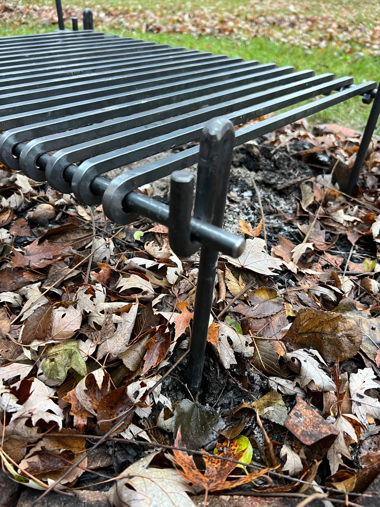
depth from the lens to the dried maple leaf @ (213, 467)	46.8 centimeters
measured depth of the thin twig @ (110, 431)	49.0 centimeters
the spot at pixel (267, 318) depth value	61.4 centimeters
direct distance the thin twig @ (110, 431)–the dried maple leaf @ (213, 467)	9.9 centimeters
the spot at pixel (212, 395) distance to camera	54.8 centimeters
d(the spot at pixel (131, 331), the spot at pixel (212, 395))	10.9 centimeters
